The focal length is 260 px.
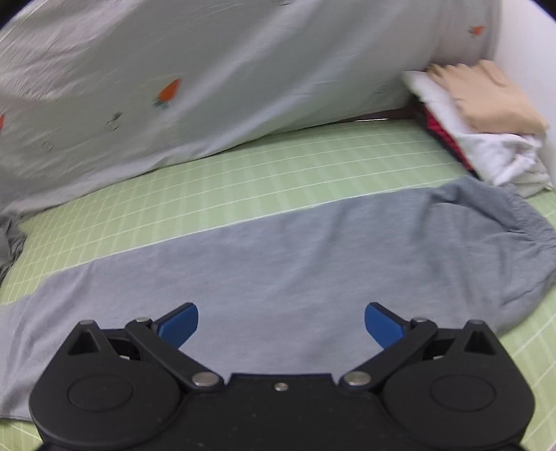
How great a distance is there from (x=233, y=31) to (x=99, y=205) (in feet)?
1.273

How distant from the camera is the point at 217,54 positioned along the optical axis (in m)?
0.349

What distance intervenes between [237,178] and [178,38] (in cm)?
28.2

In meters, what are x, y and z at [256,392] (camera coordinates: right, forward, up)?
(-0.006, 0.051, -0.034)

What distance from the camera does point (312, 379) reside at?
55mm

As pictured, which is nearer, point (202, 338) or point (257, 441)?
point (257, 441)

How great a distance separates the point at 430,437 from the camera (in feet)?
0.106

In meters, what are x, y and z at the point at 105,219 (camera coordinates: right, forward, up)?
(-0.296, 0.352, 0.034)

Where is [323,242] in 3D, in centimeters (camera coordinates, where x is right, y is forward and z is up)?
(3.9, 25.8, -0.2)

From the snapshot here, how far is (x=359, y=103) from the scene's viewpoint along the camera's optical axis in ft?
1.574

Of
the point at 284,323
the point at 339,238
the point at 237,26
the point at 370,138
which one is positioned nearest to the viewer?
the point at 284,323

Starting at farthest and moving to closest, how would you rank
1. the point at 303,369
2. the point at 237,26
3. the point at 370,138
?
the point at 370,138, the point at 237,26, the point at 303,369

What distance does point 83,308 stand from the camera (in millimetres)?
224

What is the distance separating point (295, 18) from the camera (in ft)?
1.014

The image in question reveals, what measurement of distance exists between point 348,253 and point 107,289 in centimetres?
26.8

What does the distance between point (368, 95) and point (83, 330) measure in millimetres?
576

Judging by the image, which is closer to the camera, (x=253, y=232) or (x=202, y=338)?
(x=202, y=338)

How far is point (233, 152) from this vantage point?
443 mm

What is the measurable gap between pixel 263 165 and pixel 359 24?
317mm

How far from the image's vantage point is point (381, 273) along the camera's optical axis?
22.3 cm

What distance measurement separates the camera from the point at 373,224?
0.873 feet

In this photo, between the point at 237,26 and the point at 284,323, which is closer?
the point at 284,323

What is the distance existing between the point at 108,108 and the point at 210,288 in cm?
44.2
